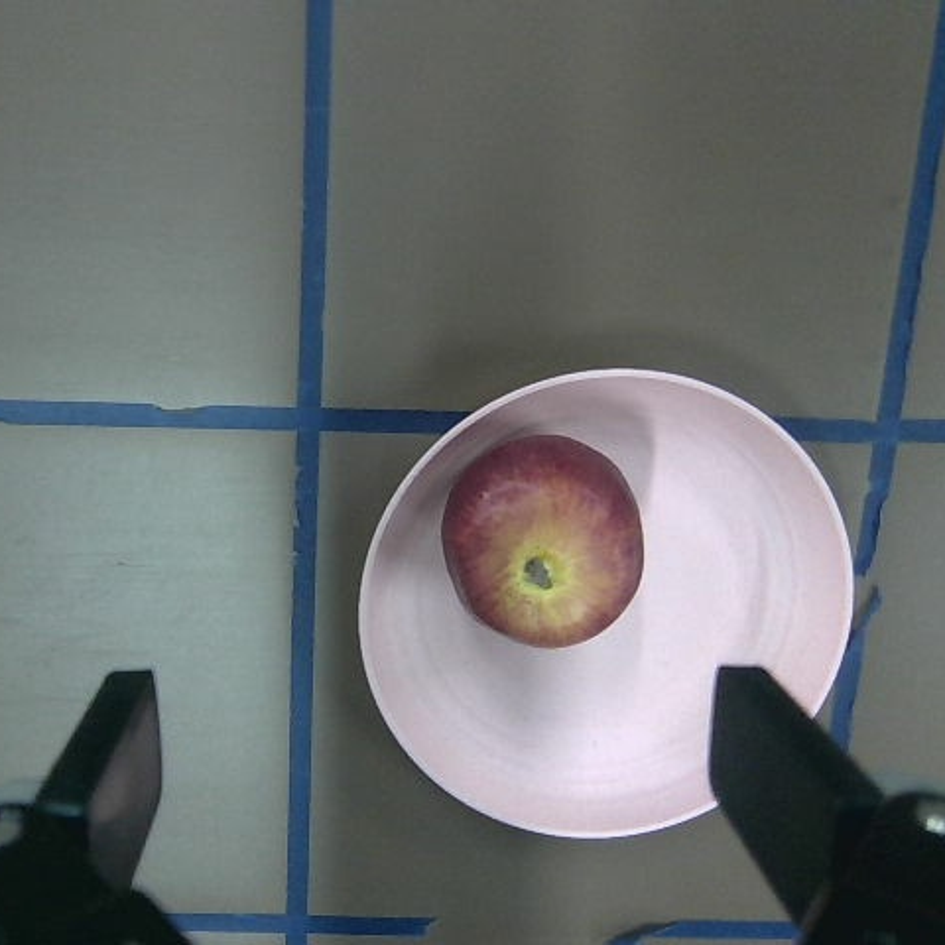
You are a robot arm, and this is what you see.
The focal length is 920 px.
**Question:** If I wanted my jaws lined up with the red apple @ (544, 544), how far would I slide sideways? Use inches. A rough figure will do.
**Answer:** Should be 2 in to the right.

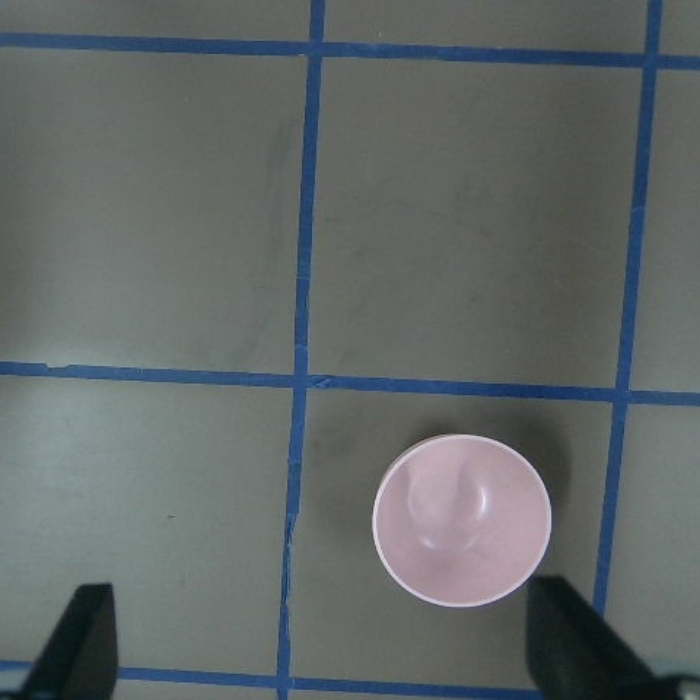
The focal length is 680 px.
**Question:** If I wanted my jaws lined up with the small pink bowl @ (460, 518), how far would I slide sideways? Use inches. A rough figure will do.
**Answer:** Should be 5 in to the right.

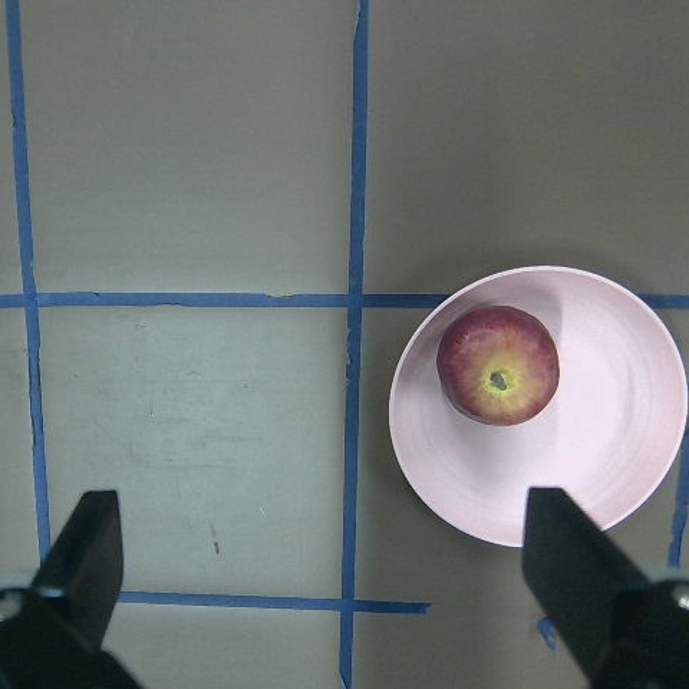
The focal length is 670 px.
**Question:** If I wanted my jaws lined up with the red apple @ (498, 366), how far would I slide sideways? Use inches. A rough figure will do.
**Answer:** Should be 5 in to the right.

